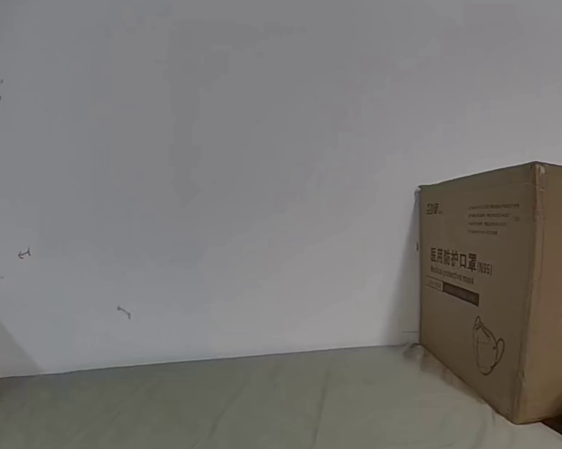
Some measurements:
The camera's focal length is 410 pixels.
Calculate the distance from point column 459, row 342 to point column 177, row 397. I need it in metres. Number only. 0.7
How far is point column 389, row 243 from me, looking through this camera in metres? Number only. 1.3
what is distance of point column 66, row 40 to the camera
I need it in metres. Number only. 1.2
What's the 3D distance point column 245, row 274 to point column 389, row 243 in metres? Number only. 0.4
